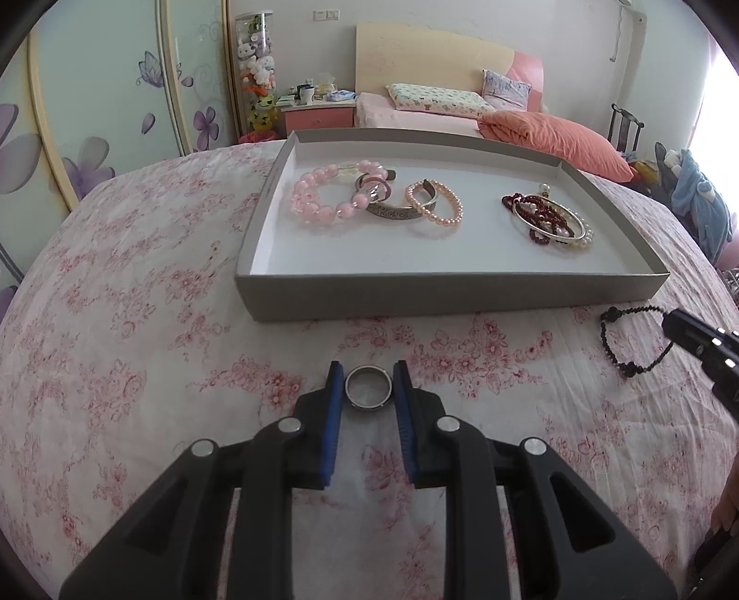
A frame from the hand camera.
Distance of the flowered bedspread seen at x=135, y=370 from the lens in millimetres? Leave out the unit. 118
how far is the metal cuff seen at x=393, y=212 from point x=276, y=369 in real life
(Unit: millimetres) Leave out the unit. 133
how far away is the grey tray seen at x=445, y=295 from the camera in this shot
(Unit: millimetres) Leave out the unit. 135
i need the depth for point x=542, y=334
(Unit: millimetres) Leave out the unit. 146
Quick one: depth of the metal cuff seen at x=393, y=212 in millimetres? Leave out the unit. 199
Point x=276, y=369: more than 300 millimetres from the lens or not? No.
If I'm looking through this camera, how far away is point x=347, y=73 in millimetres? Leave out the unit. 1537
